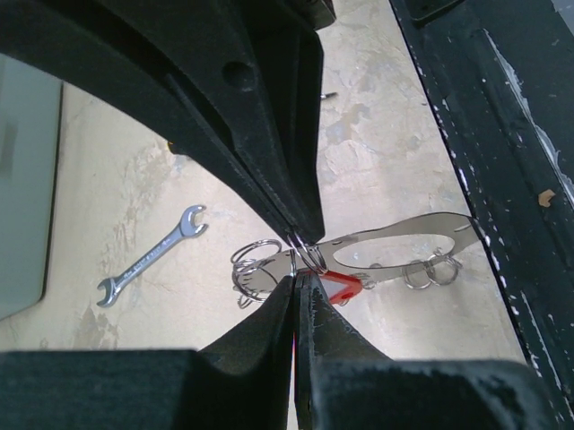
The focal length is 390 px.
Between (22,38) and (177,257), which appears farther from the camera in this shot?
(177,257)

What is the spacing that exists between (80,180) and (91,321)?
0.689ft

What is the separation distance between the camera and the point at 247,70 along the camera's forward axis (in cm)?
9.7

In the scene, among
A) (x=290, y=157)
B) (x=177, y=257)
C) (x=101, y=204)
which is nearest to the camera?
(x=290, y=157)

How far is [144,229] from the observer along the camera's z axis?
46.5 cm

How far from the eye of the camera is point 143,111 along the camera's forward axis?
0.106 metres

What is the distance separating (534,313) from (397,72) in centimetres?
23.4

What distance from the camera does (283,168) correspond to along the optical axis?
12.5 cm

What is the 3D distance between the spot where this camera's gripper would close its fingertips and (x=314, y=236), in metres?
0.018

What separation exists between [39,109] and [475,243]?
64.2cm

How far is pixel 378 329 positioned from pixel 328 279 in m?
0.143

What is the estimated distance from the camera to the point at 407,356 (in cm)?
27.2

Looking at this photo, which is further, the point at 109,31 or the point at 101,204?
the point at 101,204

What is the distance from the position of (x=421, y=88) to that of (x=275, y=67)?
243 millimetres

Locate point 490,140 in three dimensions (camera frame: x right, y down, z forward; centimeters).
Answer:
(15.7, -5.8, 28.3)

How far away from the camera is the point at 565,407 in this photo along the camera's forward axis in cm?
21.5

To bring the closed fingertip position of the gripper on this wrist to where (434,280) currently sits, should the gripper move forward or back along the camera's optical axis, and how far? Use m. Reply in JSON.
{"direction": "forward", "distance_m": 0.130}

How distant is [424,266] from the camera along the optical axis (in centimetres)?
28.4

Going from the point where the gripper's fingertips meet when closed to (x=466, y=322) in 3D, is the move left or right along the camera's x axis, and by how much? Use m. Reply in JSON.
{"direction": "right", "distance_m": 0.120}

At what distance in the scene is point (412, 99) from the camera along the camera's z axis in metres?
0.333

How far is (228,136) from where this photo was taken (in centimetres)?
11.7

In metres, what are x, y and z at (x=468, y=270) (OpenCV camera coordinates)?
(0.132, 0.040, 0.268)

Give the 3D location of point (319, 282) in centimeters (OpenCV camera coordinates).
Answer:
(1.2, 2.4, 13.9)

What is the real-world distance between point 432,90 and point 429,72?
19mm

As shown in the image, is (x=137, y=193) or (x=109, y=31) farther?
(x=137, y=193)

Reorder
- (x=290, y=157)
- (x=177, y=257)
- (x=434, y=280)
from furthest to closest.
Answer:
1. (x=177, y=257)
2. (x=434, y=280)
3. (x=290, y=157)

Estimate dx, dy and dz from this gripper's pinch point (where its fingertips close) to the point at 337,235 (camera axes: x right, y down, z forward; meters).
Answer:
(0.039, -0.008, 0.184)
